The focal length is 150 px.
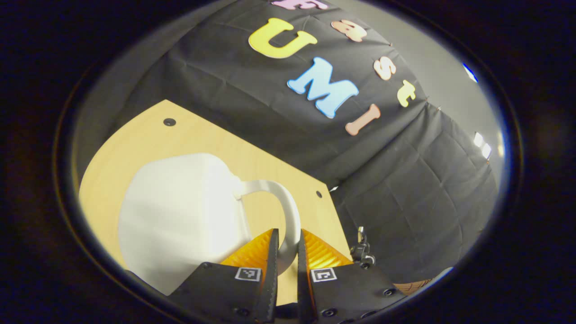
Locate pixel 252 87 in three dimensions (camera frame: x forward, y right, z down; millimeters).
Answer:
(797, -224, -564)

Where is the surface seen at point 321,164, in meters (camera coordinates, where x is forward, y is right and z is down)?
(1.279, 0.308, 0.001)

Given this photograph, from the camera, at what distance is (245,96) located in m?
0.821

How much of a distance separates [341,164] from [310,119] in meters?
0.586

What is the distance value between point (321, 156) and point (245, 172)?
2.495 feet

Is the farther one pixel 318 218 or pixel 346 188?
pixel 346 188

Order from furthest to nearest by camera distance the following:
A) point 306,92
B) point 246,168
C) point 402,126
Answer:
point 402,126, point 306,92, point 246,168

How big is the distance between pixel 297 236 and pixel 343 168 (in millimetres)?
1304

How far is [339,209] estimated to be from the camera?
1.252m

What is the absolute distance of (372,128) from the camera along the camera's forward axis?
1.131m

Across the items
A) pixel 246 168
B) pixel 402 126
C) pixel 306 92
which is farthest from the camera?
pixel 402 126

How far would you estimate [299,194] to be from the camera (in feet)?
2.692

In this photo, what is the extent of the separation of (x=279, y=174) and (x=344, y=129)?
72.8cm

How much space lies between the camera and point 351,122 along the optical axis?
1.085 m

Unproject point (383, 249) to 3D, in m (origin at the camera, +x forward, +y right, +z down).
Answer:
(0.913, 0.922, 0.927)

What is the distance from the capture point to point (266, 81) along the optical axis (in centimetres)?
78.8

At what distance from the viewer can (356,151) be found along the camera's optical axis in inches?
47.93

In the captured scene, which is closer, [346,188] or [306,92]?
[306,92]

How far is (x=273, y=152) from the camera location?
112.8 centimetres

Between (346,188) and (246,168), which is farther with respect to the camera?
(346,188)

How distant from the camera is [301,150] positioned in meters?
1.158

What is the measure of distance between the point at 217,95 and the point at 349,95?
3.192ft

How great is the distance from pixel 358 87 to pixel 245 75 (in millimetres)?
867
